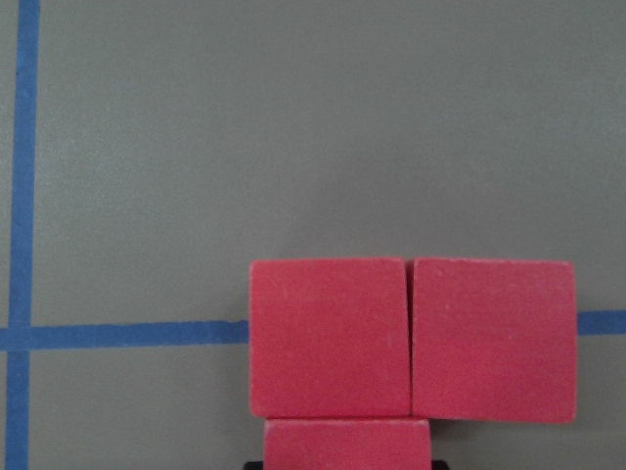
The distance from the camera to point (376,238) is 8 inches.
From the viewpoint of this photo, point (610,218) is 8 inches away.
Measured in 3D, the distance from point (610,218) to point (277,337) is 6 inches.
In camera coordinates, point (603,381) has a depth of 7 inches.
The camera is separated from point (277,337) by 6 inches.
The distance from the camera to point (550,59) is 8 inches.
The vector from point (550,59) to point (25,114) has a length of 9 inches.
